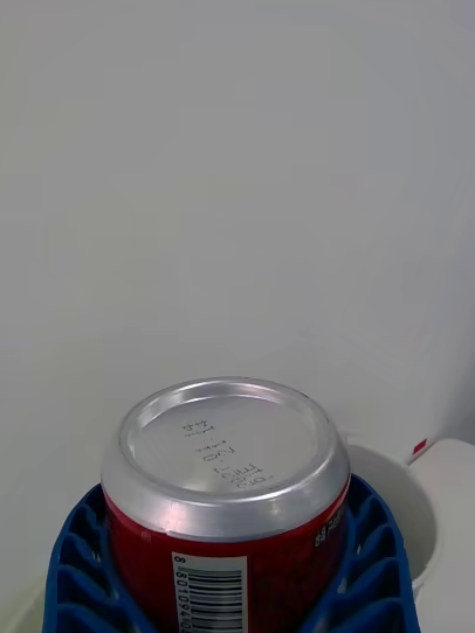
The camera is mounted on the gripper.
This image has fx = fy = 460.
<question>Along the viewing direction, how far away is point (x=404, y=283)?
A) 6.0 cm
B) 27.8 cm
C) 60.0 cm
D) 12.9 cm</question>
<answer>C</answer>
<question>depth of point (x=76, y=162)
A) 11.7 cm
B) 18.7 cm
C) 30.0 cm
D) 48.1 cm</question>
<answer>C</answer>
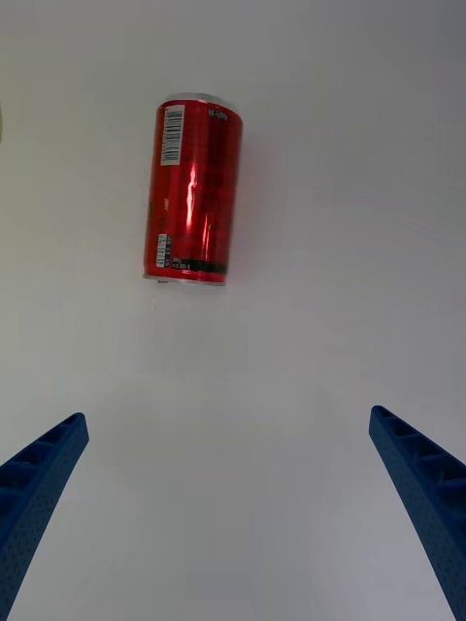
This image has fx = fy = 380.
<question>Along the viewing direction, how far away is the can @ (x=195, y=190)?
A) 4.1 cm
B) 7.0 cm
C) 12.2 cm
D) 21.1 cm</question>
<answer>D</answer>
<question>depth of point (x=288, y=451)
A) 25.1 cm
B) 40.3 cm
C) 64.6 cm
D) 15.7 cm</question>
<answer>A</answer>
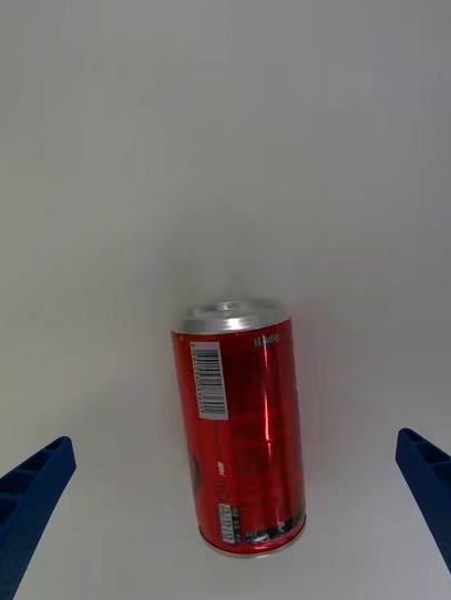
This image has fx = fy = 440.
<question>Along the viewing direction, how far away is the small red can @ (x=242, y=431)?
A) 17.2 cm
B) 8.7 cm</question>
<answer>A</answer>
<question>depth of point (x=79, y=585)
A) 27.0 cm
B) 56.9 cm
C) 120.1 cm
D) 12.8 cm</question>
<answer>A</answer>
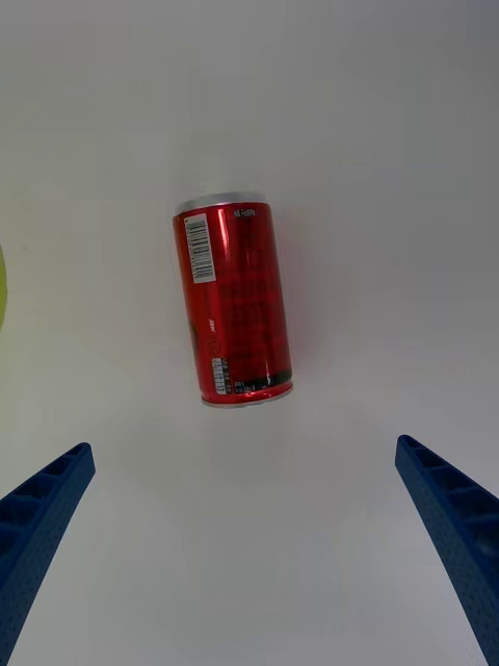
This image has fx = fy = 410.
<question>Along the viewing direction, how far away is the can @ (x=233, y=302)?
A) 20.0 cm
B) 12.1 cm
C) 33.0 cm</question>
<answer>A</answer>
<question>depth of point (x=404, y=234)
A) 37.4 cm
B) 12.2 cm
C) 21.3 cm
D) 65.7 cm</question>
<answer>C</answer>
